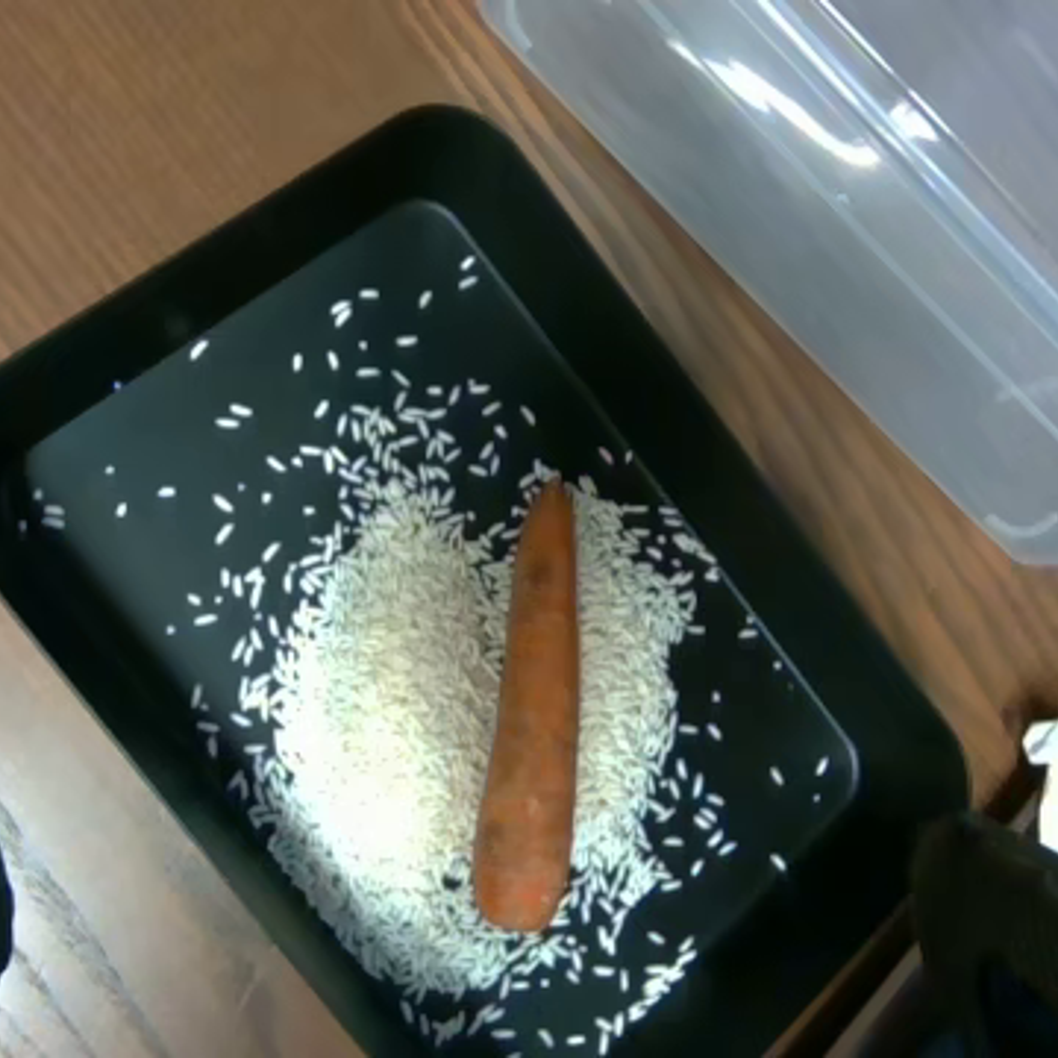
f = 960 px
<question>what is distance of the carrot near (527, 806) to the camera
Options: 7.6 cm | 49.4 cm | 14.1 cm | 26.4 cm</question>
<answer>26.4 cm</answer>
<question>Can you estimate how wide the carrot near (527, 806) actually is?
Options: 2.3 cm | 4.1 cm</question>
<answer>2.3 cm</answer>
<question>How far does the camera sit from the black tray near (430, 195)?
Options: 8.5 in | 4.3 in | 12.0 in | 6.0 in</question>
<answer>12.0 in</answer>
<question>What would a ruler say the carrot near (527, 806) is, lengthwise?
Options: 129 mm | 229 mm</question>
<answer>129 mm</answer>
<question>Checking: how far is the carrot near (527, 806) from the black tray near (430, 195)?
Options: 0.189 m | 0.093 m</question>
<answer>0.189 m</answer>
